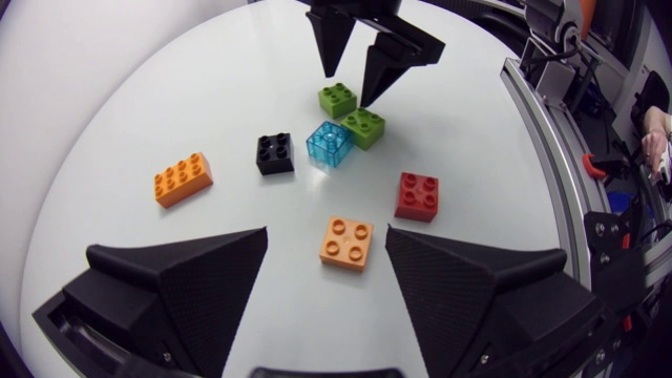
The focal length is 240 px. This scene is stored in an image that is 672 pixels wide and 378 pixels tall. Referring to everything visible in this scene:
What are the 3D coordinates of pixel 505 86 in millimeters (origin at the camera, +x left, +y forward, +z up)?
(-283, 277, 132)

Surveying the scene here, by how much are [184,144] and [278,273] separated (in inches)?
7.80

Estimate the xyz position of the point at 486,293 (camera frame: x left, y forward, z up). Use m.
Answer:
(-0.041, 0.044, -0.031)

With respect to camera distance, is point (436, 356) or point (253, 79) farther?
point (253, 79)

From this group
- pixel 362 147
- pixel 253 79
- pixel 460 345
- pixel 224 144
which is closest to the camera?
pixel 460 345

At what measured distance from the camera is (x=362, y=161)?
0.711ft

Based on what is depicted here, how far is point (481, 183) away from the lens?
190mm

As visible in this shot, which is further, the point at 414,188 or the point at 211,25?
the point at 211,25

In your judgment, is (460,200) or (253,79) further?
(253,79)

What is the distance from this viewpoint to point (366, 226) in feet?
0.514

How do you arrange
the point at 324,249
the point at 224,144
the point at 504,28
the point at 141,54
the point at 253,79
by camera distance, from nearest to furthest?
the point at 324,249 → the point at 224,144 → the point at 253,79 → the point at 141,54 → the point at 504,28

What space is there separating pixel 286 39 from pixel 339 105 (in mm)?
256

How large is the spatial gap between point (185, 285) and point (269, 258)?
0.125 m

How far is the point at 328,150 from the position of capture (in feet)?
0.666

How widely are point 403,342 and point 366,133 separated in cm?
17.4

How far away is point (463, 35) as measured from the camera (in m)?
0.391

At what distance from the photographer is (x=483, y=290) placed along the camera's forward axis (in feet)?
0.150

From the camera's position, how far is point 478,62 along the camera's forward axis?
319mm

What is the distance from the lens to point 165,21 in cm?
54.3

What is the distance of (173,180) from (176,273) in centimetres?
18.7

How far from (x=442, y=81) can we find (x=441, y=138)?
0.379ft

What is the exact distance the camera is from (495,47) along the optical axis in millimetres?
361

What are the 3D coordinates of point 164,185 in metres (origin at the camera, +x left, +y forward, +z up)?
(0.160, 0.198, -0.014)
